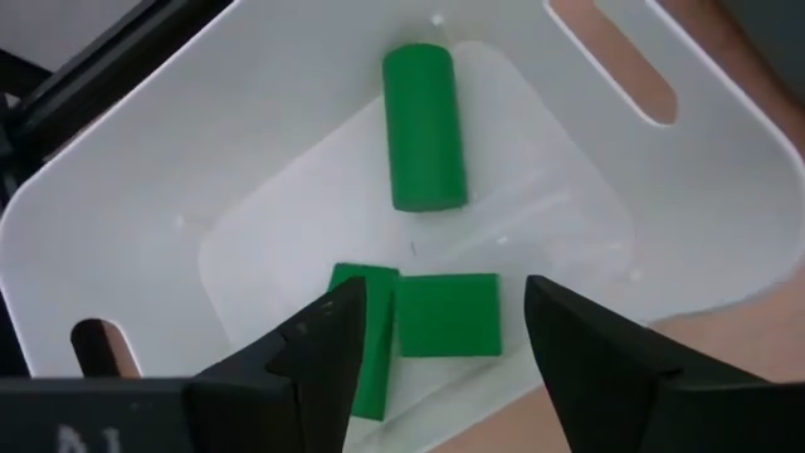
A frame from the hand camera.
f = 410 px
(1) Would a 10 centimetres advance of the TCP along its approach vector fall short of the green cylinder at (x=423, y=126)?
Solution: nope
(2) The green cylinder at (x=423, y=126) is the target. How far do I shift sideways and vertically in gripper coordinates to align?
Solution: left: 0.4 centimetres; up: 4.0 centimetres
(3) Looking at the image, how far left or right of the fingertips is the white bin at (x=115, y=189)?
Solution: left: 11.2 centimetres
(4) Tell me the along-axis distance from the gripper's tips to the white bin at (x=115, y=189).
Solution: 4.1 centimetres
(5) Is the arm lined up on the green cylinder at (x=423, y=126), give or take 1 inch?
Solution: nope
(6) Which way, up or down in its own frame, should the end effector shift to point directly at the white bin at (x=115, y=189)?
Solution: up
